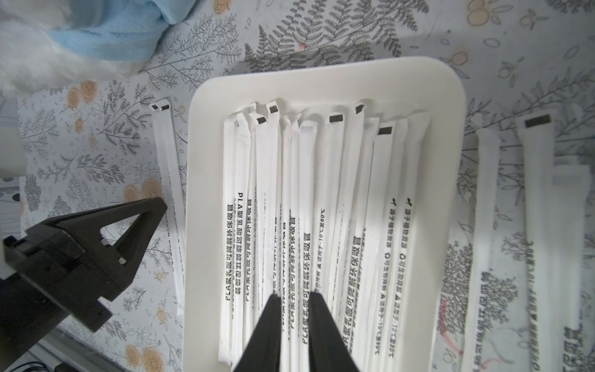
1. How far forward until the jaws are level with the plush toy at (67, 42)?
Approx. 14.2 cm.
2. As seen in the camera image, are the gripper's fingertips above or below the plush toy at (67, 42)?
In the camera image, the gripper's fingertips are below the plush toy at (67, 42).
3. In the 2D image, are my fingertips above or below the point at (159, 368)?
The fingertips appear above the point at (159, 368) in the 2D image.
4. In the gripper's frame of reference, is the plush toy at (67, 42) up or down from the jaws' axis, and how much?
You'd move 11.1 cm up.
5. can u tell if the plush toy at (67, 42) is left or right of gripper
Looks like left.
